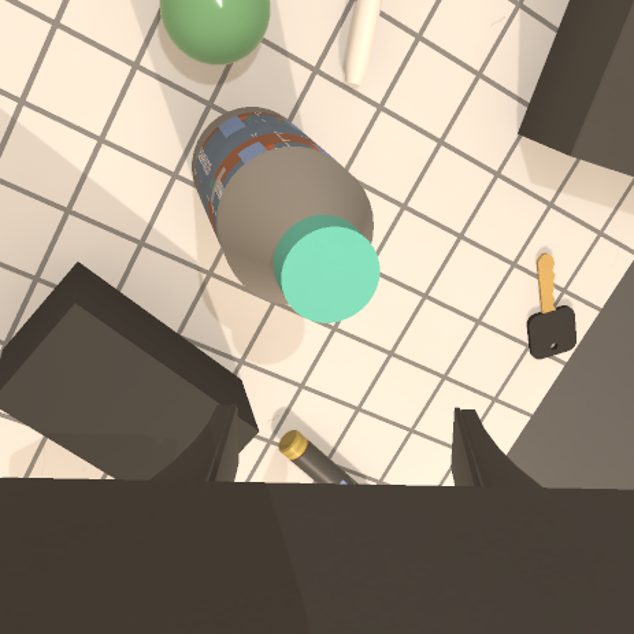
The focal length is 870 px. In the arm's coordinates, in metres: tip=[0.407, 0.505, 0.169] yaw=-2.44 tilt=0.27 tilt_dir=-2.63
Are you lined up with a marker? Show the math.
Marker: at (311, 459)
Going straight down, the gripper lands at: (241, 235)
Offset right in the image: about 0.045 m
Offset up in the image: about -0.151 m
Image right, in the arm's axes = (cos(yaw), sin(yaw)) = (cos(-2.44), sin(-2.44)) = (-0.764, -0.645)
Image up, in the arm's axes = (-sin(yaw), cos(yaw)) = (0.645, -0.764)
Move = offset right * image right + offset up * image up = 0.045 * (-0.764, -0.645) + (-0.151) * (0.645, -0.764) = (-0.132, 0.086) m
New position = tip + move = (0.407, 0.505) + (-0.132, 0.086) = (0.275, 0.591) m
Distance to move = sqrt((-0.132)^2 + 0.086^2) = 0.158 m
Lined up (within 0.02 m)? 0.158 >= 0.02, so no
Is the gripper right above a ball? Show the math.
Ball: at (215, 28)
Going straight down, the gripper lands at: (241, 235)
Offset right in the image: about 0.003 m
Offset up in the image: about 0.058 m
Image right, in the arm's axes = (cos(yaw), sin(yaw)) = (cos(-2.44), sin(-2.44)) = (-0.764, -0.645)
Image up, in the arm's axes = (-sin(yaw), cos(yaw)) = (0.645, -0.764)
Move = offset right * image right + offset up * image up = 0.003 * (-0.764, -0.645) + 0.058 * (0.645, -0.764) = (0.035, -0.046) m
New position = tip + move = (0.407, 0.505) + (0.035, -0.046) = (0.442, 0.459) m
Distance to move = sqrt(0.035^2 + (-0.046)^2) = 0.058 m
Lined up (within 0.02 m)? 0.058 >= 0.02, so no
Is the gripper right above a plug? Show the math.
Plug: at (362, 40)
Going straight down, the gripper lands at: (241, 235)
Offset right in the image: about 0.068 m
Offset up in the image: about 0.050 m
Image right, in the arm's axes = (cos(yaw), sin(yaw)) = (cos(-2.44), sin(-2.44)) = (-0.764, -0.645)
Image up, in the arm's axes = (-sin(yaw), cos(yaw)) = (0.645, -0.764)
Move = offset right * image right + offset up * image up = 0.068 * (-0.764, -0.645) + 0.050 * (0.645, -0.764) = (-0.020, -0.082) m
New position = tip + move = (0.407, 0.505) + (-0.020, -0.082) = (0.387, 0.423) m
Distance to move = sqrt((-0.020)^2 + (-0.082)^2) = 0.084 m
Lined up (within 0.02 m)? 0.084 >= 0.02, so no
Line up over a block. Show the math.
Block: at (112, 379)
Going straight down, the gripper lands at: (241, 235)
Offset right in the image: about -0.047 m
Offset up in the image: about -0.077 m
Image right, in the arm's axes = (cos(yaw), sin(yaw)) = (cos(-2.44), sin(-2.44)) = (-0.764, -0.645)
Image up, in the arm's axes = (-sin(yaw), cos(yaw)) = (0.645, -0.764)
Move = offset right * image right + offset up * image up = -0.047 * (-0.764, -0.645) + (-0.077) * (0.645, -0.764) = (-0.014, 0.089) m
New position = tip + move = (0.407, 0.505) + (-0.014, 0.089) = (0.393, 0.594) m
Distance to move = sqrt((-0.014)^2 + 0.089^2) = 0.090 m
Lined up before moving (within 0.02 m)? 0.090 >= 0.02, so no
